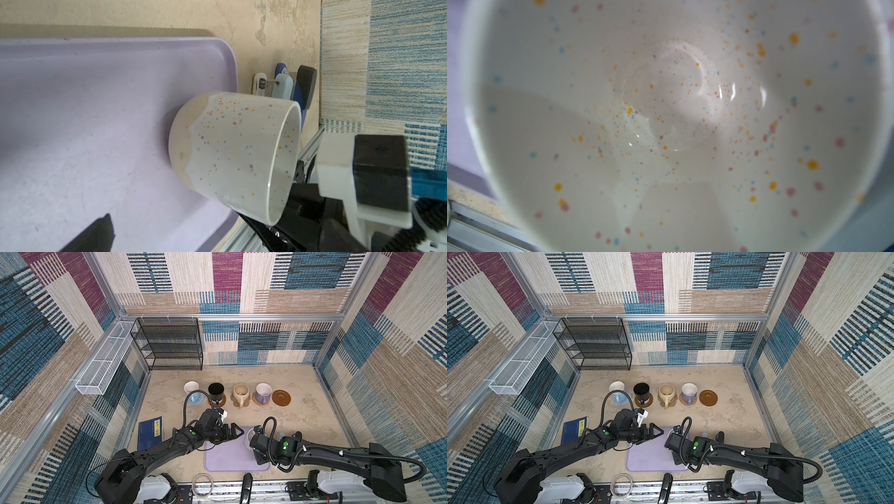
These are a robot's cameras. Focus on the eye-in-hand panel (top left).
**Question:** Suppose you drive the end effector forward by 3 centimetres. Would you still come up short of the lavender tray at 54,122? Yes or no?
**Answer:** yes

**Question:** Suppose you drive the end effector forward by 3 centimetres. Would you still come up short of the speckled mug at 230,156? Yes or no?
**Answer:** yes

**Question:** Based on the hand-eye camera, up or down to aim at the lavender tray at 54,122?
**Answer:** up

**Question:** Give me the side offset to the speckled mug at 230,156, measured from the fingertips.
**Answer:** 1.1 centimetres to the right

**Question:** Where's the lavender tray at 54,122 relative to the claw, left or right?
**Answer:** left

